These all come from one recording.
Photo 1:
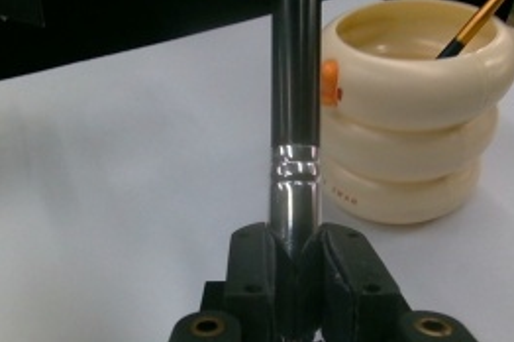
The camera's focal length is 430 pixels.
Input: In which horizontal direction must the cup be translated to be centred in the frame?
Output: left
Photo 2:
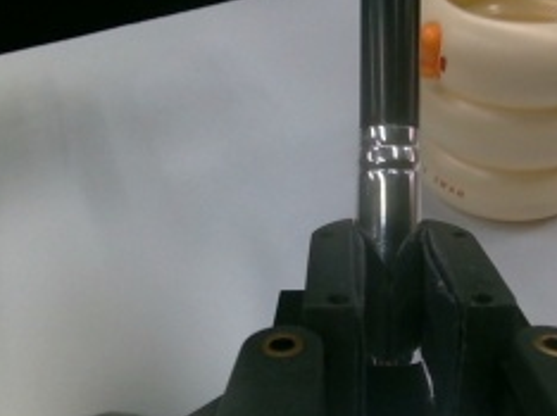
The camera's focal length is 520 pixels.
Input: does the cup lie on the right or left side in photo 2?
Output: right
